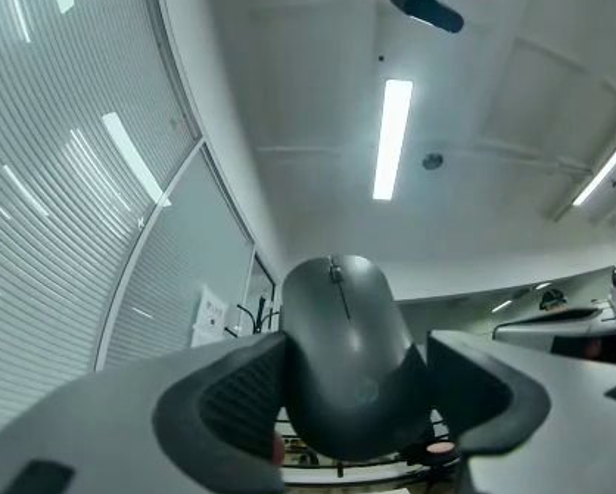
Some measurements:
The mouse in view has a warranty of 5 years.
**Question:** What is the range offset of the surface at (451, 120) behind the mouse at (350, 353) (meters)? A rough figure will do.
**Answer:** 1.9

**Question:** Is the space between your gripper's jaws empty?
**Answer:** No, it isn't empty.

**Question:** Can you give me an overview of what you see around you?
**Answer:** I see a dark computer mouse between my two gripper fingers, with a pale ceiling and bright lights above. On the left are tall, ribbed panels in light frames that reflect the lights. A person wearing a dark cap is partly visible in the background on the right.

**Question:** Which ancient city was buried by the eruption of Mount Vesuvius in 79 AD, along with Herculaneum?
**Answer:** Pompeii was buried along with Herculaneum in that eruption.

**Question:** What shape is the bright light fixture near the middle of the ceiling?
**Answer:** A long, thin rectangle

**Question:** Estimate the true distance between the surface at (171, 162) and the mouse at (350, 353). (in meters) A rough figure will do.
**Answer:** 1.2

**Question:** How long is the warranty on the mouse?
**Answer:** The mouse's warranty is 5 years.

